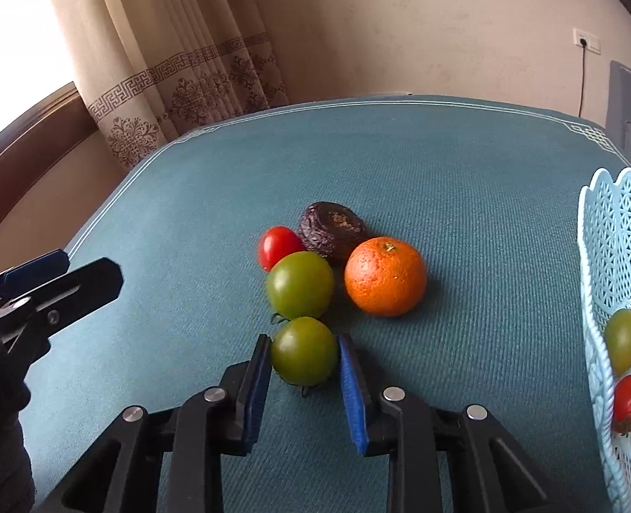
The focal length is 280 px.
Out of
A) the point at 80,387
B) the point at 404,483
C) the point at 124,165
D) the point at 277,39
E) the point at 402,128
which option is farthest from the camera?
the point at 277,39

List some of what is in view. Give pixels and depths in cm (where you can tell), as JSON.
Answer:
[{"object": "teal tablecloth", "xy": [465, 191], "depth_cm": 18.2}, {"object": "small green tomato", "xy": [304, 352], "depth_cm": 10.5}, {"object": "dark wrinkled fruit", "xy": [334, 230], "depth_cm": 15.1}, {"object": "larger green tomato", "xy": [300, 284], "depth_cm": 12.5}, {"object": "red tomato", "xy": [629, 398]}, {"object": "light blue lattice basket", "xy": [622, 245]}]

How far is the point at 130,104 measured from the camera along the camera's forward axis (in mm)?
441

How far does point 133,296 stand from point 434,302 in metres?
0.219

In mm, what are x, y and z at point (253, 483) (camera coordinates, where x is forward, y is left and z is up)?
(92, 27, -103)

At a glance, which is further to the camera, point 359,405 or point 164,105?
point 164,105

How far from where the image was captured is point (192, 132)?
478mm

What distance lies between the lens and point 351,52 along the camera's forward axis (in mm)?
1000

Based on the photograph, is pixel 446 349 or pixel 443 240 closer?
pixel 446 349

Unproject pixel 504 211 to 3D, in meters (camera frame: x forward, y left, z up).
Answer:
(0.160, -0.133, 0.033)

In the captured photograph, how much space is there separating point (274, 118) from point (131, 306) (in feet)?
1.068

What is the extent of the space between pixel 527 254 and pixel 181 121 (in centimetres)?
77.8

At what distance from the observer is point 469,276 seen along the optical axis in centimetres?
13.7

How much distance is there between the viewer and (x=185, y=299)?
0.175 m

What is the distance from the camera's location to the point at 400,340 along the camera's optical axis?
0.125m

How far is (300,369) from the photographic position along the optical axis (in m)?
0.104

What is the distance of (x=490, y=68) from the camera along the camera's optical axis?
2.743ft

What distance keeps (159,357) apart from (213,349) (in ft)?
0.138
